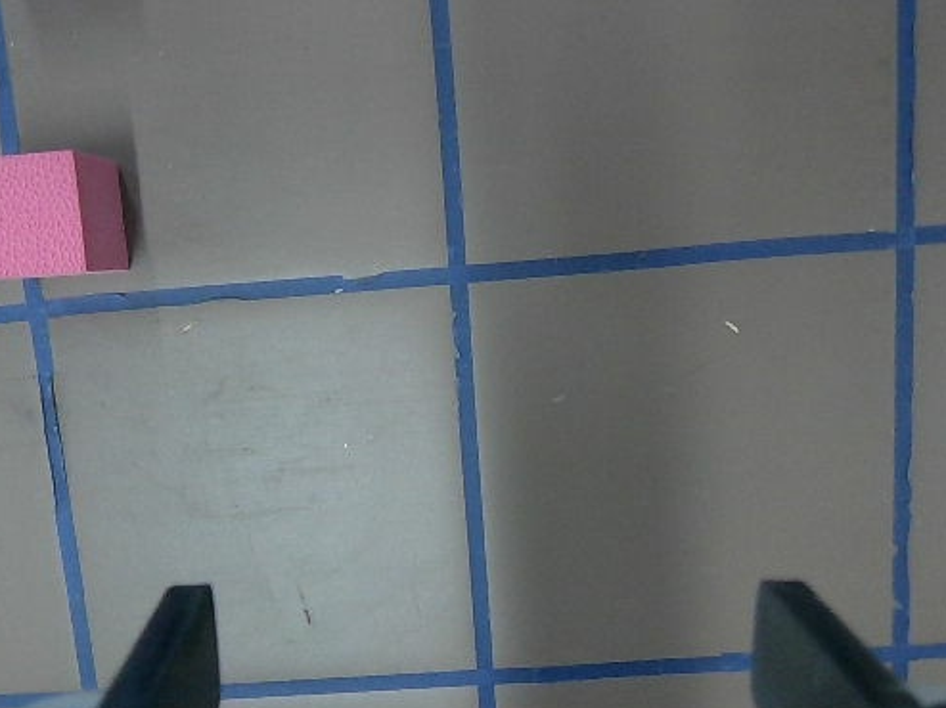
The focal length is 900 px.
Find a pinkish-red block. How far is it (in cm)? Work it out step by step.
Location: (41, 211)
Edge pixels: (36, 153), (47, 277)
Apparent size = √((47 − 36)² + (277 − 153)²) = 124 px
Actual size ≈ 6.1 cm
Distance = focal length × actual size ÷ apparent size = 900 × 6.1 ÷ 124 = 44.3 cm
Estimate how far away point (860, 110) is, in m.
0.468
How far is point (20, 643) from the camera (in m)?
0.543
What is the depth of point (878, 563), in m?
0.507
